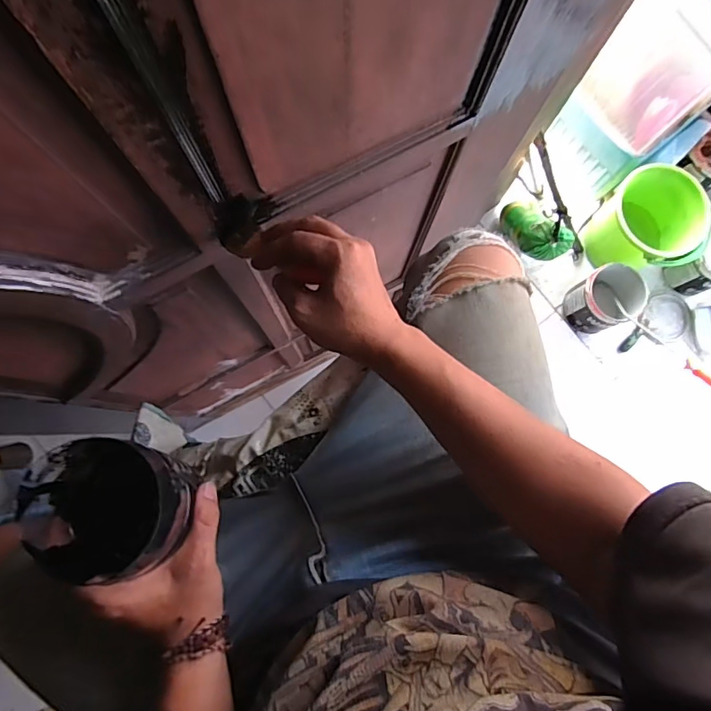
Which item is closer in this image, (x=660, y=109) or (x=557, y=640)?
(x=557, y=640)

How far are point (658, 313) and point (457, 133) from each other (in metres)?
1.337

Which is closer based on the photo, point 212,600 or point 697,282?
point 212,600

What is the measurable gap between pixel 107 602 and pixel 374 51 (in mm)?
417

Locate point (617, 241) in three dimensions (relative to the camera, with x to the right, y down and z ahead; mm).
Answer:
(769, -330, 1437)

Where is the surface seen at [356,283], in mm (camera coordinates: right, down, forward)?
(1, -49, 349)

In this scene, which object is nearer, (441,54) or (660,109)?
(441,54)

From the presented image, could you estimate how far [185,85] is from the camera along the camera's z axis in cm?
31.3

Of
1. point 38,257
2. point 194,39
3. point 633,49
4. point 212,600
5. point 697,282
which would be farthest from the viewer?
point 697,282

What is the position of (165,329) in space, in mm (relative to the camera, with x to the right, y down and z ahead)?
(-245, -32, 645)

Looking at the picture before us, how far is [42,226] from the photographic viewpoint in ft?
1.159

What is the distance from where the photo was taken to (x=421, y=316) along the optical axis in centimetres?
46.3

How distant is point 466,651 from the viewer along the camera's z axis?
263mm

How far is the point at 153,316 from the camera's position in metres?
0.592

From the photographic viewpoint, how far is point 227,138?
1.224 ft

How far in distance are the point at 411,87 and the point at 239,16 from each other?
188 mm

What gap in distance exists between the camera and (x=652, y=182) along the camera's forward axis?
1.530 m

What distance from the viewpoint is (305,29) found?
1.019 feet

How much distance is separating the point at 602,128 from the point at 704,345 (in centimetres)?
75.1

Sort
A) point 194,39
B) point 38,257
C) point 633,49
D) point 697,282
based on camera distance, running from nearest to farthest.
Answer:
1. point 194,39
2. point 38,257
3. point 633,49
4. point 697,282

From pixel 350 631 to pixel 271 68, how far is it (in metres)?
0.365

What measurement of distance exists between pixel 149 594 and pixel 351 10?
400mm

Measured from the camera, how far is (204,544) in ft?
1.137
